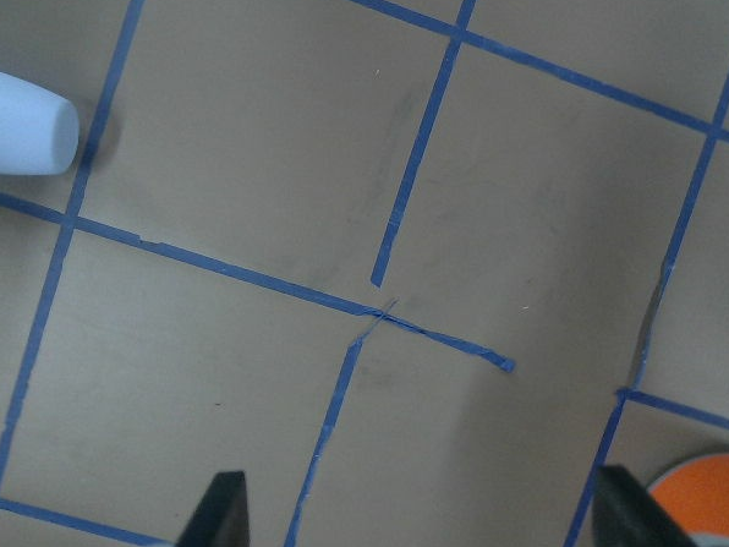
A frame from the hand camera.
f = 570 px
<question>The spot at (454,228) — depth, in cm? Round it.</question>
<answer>47</answer>
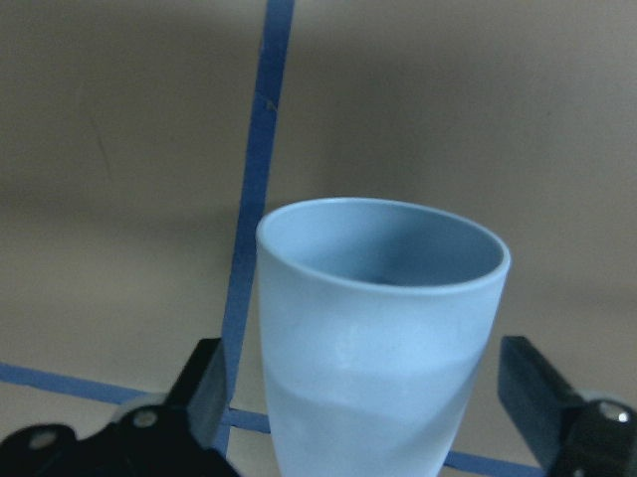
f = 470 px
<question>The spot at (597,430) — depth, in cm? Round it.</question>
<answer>9</answer>
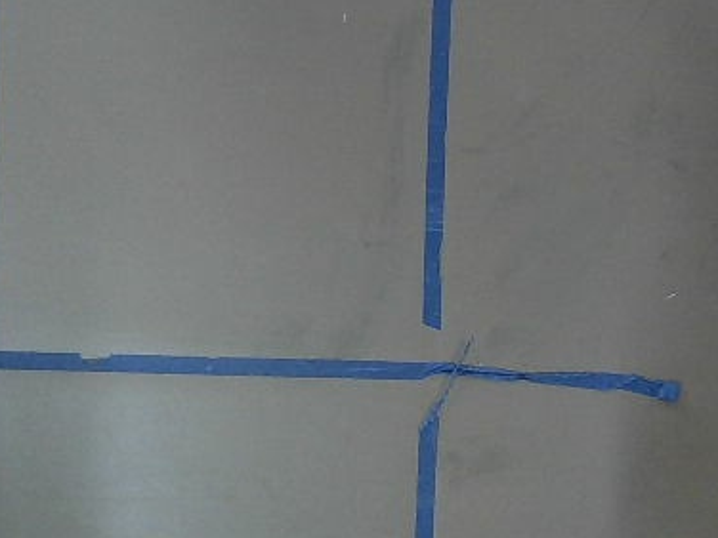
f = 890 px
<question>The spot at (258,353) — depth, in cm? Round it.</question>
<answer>48</answer>
